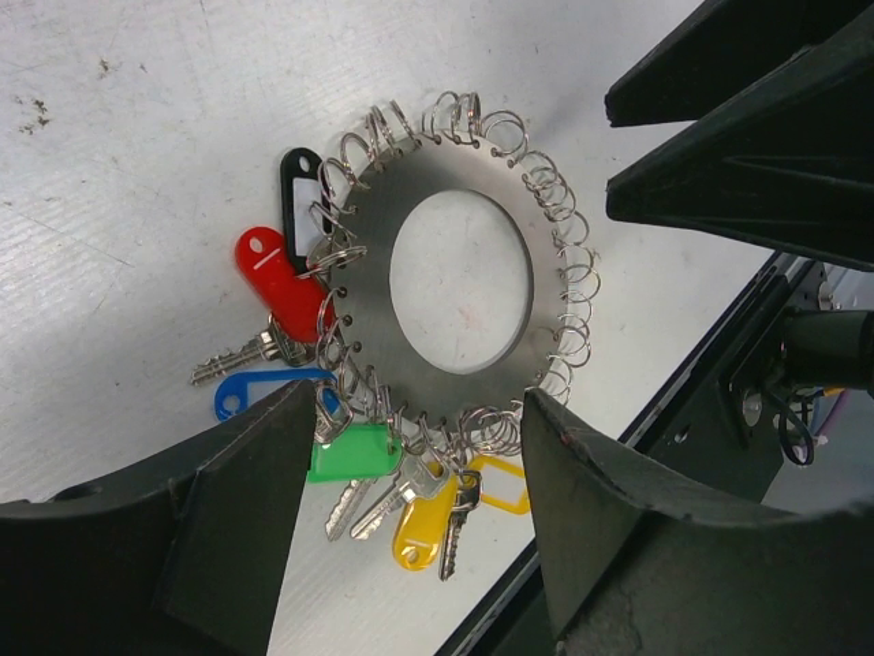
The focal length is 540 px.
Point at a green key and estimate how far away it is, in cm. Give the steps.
Location: (359, 454)
Edge pixels: (352, 425), (356, 479)
Size in the image = √((356 - 352)² + (479 - 425)²) = 54 px
Actual size ≈ 2.2 cm
Distance = focal length × actual size / size in the image = 540 × 2.2 / 54 = 22.0 cm
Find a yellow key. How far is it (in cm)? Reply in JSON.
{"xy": [424, 522], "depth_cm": 24.2}
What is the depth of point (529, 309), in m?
0.282
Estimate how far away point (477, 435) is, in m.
0.265
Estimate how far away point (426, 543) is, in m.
0.243
